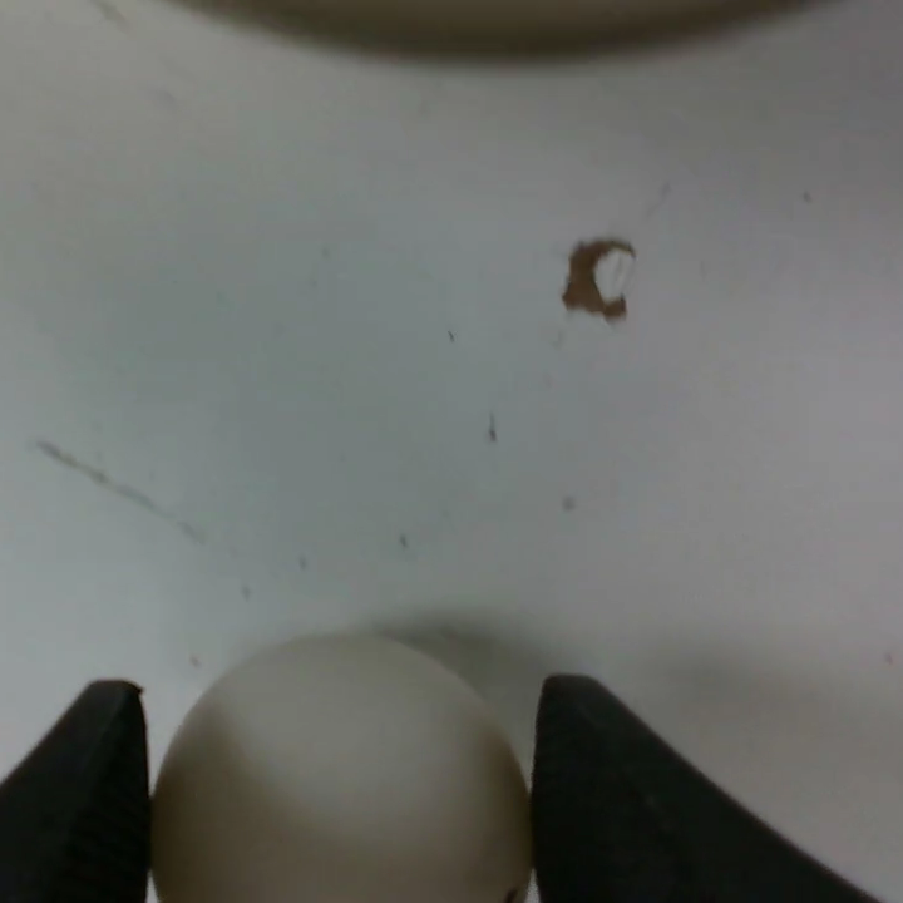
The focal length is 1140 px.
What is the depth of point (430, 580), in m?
0.139
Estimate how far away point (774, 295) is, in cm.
13.7
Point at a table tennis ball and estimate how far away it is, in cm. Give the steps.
Pixel: (341, 794)
Edge pixels: (162, 770), (519, 770)
Size in pixels = 519 - 162 = 357 px
Physical size ≈ 3.6 cm
Depth = focal length × physical size / size in pixels = 1140 × 3.6 / 357 = 11.5 cm
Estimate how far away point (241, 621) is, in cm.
13.9
